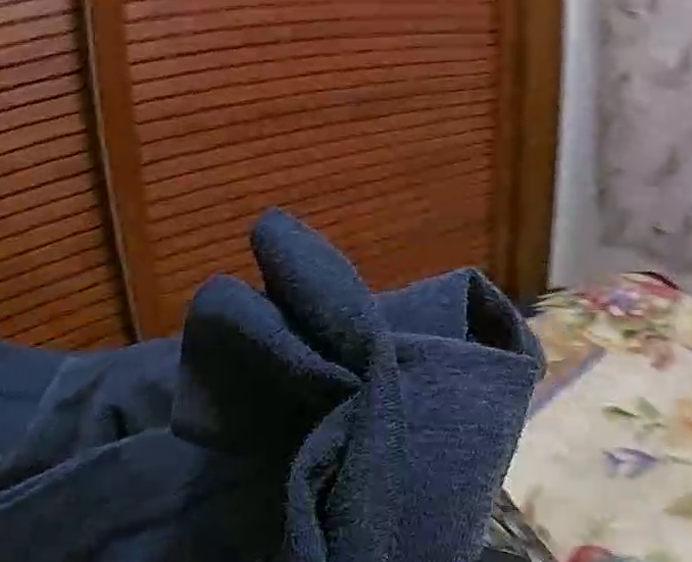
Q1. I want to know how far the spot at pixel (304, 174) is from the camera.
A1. Roughly 91.1 cm.

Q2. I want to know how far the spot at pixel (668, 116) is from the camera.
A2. Roughly 169.4 cm.

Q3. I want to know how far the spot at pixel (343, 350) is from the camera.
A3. Roughly 11.2 cm.

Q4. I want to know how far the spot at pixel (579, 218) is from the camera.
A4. Roughly 207.5 cm.

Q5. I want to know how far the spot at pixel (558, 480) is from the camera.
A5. Roughly 78.5 cm.

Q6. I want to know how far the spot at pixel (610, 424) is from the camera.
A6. Roughly 88.6 cm.

